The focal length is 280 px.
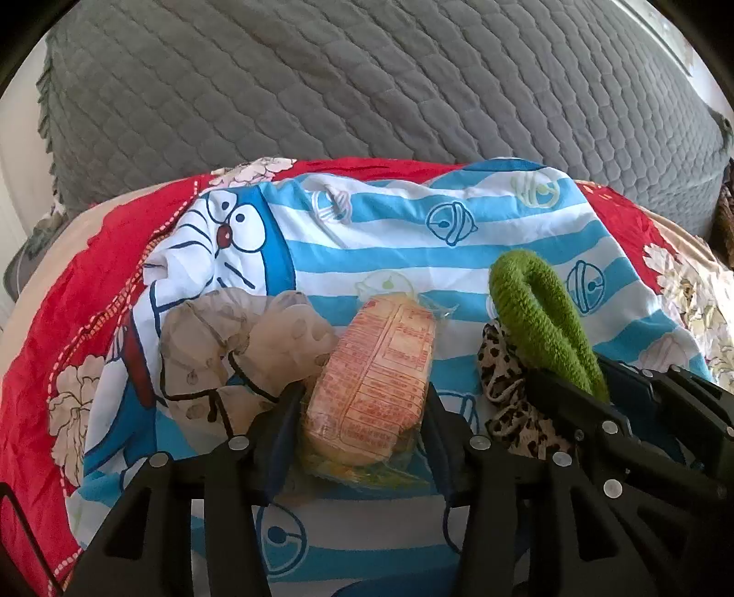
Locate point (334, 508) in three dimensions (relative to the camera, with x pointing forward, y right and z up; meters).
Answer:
(0.097, -0.012, -0.080)

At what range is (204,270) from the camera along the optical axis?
0.14m

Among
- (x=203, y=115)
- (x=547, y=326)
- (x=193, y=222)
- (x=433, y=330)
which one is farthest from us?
(x=203, y=115)

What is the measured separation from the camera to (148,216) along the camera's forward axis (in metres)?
0.23

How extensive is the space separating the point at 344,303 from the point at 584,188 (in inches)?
15.03

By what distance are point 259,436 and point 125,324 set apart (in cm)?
9.1

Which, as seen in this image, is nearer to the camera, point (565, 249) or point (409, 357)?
point (409, 357)

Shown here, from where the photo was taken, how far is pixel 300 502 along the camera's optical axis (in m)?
0.10

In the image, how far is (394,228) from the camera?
194 millimetres

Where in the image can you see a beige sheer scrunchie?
(238, 340)

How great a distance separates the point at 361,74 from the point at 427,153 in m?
0.16

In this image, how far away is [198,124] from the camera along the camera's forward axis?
11.93 inches

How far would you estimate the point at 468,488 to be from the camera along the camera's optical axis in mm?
62

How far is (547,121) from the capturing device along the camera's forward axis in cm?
32.2

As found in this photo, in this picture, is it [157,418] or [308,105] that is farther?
[308,105]

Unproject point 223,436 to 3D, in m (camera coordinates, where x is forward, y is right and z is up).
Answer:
(0.108, -0.062, -0.055)

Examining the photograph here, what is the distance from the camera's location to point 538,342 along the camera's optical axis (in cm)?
9.2

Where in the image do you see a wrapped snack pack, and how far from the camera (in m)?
(374,385), 0.099 m

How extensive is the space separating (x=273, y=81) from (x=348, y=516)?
0.46 meters
